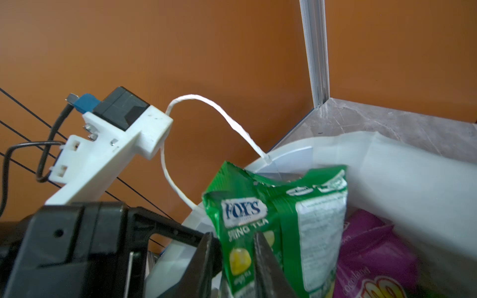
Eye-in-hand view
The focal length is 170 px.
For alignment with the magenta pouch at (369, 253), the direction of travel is right.
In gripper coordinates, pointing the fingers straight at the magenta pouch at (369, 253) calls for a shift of 0.140 metres right and 0.082 metres down.
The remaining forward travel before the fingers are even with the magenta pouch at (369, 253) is 0.047 metres.
